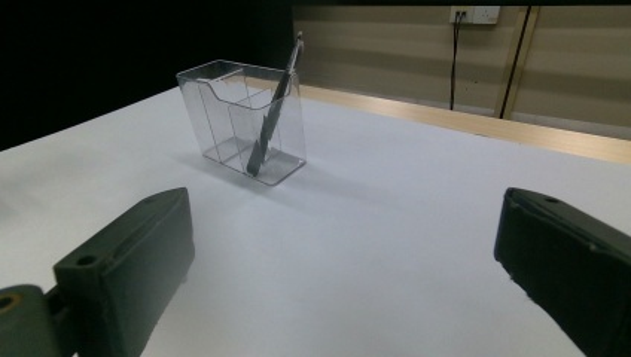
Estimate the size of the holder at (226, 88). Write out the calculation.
True size ≈ 12.7 cm
Opposite edges: (236, 62), (247, 175)
Size in pixels = sqrt((247 - 236)^2 + (175 - 62)^2) = 114 px
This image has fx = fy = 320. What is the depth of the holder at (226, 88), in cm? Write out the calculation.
Distance = focal length * true size / size in pixels = 320 * 12.7 / 114 = 35.6 cm
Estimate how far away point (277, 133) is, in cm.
31.2
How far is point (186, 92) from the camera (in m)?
0.341
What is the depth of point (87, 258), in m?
0.058
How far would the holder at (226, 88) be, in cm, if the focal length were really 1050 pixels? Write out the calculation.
Distance = focal length * true size / size in pixels = 1050 * 12.7 / 114 = 117.0 cm
